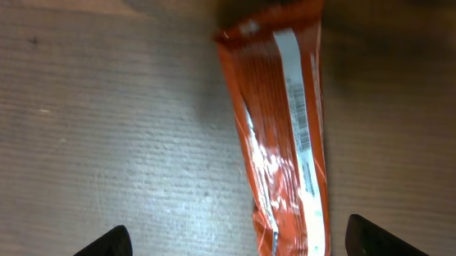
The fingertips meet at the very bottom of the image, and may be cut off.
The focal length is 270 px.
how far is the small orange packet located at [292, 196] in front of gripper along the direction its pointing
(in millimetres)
approximately 28 millimetres
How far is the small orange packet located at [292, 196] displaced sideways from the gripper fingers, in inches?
right 1.1 inches
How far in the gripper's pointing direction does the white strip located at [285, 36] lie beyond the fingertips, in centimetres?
approximately 3.6 centimetres
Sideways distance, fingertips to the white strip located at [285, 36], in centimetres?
right 2.0 centimetres
